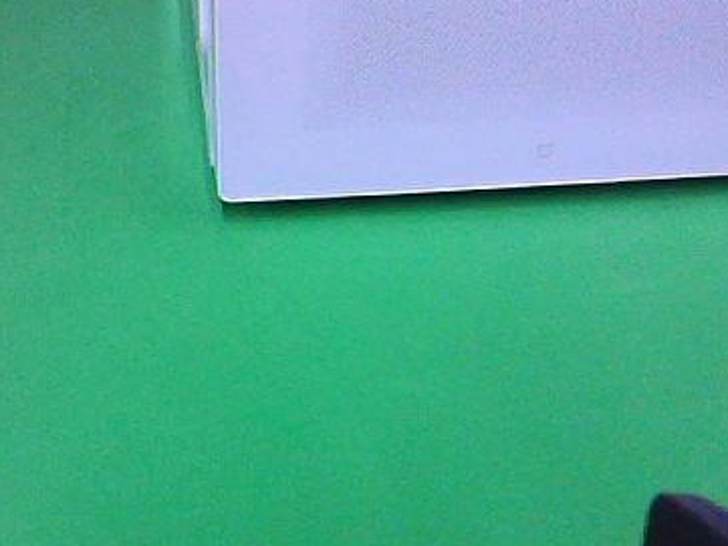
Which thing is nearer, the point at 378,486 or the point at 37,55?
the point at 378,486

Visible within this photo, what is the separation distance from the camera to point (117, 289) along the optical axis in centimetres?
50.5

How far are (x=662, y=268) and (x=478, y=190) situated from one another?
10.6cm

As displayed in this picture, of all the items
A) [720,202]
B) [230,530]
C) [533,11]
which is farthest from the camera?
[720,202]

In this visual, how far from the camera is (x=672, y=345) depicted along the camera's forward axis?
0.506 meters

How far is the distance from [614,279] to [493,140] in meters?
0.096

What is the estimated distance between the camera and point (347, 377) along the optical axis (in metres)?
0.475

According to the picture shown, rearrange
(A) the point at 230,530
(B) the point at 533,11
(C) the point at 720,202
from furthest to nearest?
(C) the point at 720,202, (B) the point at 533,11, (A) the point at 230,530

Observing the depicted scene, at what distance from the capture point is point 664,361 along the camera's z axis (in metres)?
0.498

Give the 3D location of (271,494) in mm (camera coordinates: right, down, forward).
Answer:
(-40, 96, 424)

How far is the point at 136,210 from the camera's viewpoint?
54.9cm

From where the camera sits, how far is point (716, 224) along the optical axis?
1.880 feet

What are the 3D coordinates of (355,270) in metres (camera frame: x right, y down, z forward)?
(-0.004, -0.001, 0.528)

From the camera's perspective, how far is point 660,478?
1.470 ft

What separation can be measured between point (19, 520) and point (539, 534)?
21.8 centimetres

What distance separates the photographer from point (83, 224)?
1.765ft

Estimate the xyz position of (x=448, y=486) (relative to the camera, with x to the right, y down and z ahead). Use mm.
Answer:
(36, 93, 436)

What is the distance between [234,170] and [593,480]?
234mm

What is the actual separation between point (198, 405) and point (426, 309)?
5.09 inches

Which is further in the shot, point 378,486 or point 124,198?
point 124,198

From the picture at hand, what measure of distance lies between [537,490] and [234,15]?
0.825 feet

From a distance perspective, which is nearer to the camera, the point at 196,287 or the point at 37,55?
the point at 196,287

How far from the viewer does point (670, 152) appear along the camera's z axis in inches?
22.41
